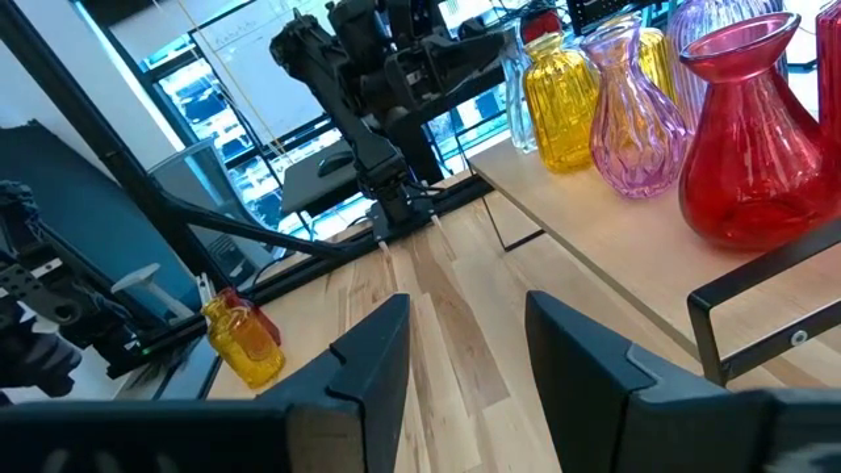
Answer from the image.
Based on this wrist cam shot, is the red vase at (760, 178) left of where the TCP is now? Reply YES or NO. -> NO
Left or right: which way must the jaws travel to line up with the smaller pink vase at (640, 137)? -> right
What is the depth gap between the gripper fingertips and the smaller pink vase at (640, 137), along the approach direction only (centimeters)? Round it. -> 18 cm
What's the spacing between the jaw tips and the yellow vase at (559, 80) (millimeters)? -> 298 mm
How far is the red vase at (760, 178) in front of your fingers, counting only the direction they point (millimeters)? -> 91 mm
